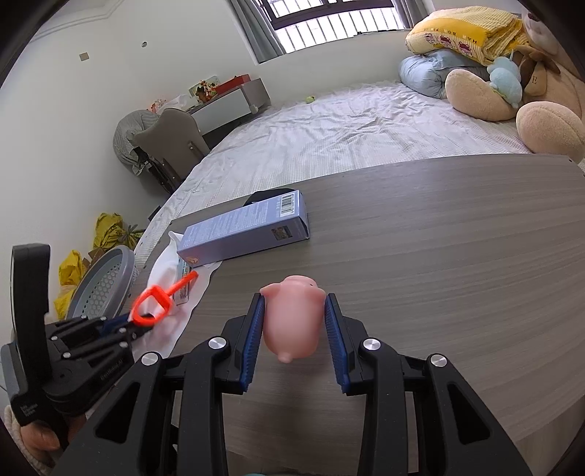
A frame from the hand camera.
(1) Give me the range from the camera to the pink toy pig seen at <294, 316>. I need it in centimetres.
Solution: approx. 10.5 cm
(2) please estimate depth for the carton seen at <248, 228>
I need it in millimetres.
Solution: approx. 214 mm
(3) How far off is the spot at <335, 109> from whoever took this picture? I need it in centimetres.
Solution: approx. 87.9 cm
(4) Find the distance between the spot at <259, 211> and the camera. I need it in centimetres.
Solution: approx. 22.4 cm
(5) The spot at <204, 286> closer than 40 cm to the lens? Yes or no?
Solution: yes
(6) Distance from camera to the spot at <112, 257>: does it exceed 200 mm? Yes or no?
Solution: yes
